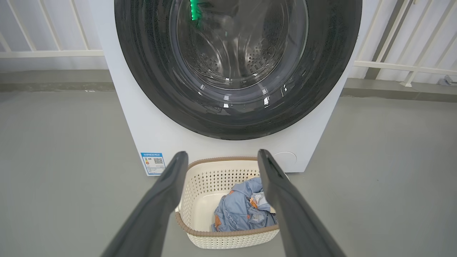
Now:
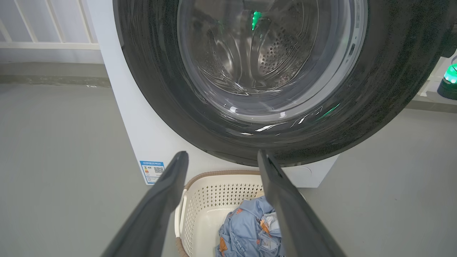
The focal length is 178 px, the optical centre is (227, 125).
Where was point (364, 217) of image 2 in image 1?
[346, 196]
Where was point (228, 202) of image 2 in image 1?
[222, 187]
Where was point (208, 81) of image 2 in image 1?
[198, 78]
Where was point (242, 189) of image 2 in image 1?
[234, 174]
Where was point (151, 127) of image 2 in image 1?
[150, 121]
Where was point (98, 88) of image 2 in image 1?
[97, 92]
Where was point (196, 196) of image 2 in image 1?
[192, 181]
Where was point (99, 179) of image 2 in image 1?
[103, 173]
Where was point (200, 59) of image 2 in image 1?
[191, 59]
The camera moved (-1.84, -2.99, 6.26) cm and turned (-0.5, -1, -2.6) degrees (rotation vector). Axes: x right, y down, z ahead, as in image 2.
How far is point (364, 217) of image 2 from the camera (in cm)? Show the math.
In image 1: (346, 196)
Lens distortion: too large to triangulate
Depth by eye ~ 55.2 cm
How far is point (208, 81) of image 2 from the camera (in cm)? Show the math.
In image 1: (198, 78)
Lens distortion: small
Without the rotation = (198, 78) rotated by (0.5, 1, 2.6) degrees = (203, 75)
Shift in y = 75 - 81 = -6 px, too small to triangulate
Depth by eye ~ 39.2 cm
